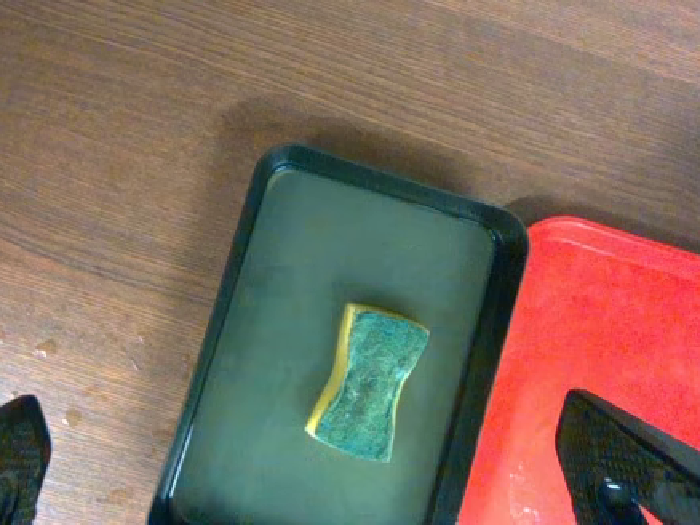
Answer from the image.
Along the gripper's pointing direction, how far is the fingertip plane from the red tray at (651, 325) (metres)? About 0.245 metres
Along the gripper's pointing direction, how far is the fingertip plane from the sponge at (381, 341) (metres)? About 0.208 metres
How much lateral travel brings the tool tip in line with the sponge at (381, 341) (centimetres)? Right: 5.0 centimetres
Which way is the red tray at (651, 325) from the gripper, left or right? Right
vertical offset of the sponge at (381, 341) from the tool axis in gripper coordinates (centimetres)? Down: 14.1 centimetres
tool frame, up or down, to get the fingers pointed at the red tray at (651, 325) Down
